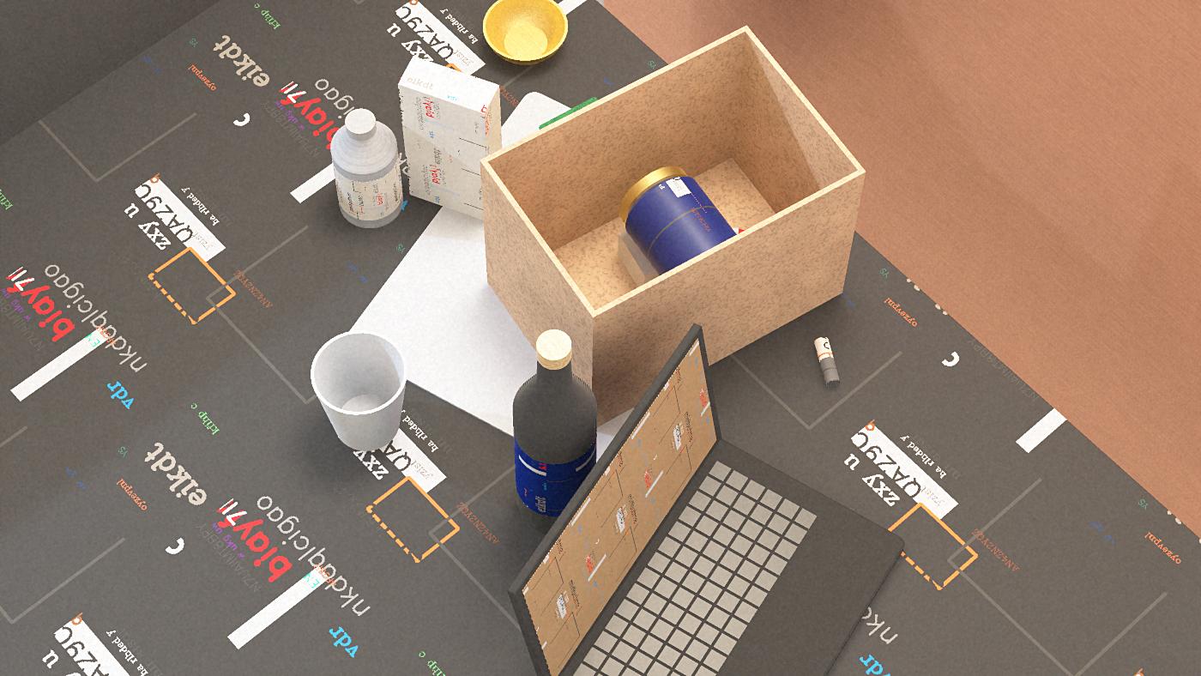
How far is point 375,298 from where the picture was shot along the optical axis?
2.361 m

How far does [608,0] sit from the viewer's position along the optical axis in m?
3.195

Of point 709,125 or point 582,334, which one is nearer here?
point 582,334

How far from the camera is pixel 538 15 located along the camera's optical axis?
99.54 inches

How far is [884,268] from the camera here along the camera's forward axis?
2388mm

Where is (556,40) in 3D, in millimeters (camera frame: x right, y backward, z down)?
(-47, -2511, -320)

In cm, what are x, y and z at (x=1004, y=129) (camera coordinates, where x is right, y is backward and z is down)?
(45.3, -261.6, -23.3)

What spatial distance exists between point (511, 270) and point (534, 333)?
74 millimetres

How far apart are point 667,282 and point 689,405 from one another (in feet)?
0.400

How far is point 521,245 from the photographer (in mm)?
2195

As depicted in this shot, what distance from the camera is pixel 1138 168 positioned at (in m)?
2.460

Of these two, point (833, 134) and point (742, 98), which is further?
point (742, 98)

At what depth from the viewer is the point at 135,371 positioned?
2319 mm

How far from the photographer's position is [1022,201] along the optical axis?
2.677 metres

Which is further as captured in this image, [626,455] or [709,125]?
[709,125]

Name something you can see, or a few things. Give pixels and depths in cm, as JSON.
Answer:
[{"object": "bottle", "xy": [552, 433], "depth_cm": 206.2}, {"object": "cup", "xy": [361, 387], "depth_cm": 229.4}]

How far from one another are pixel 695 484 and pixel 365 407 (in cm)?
33.4

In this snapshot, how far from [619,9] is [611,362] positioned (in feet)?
3.604
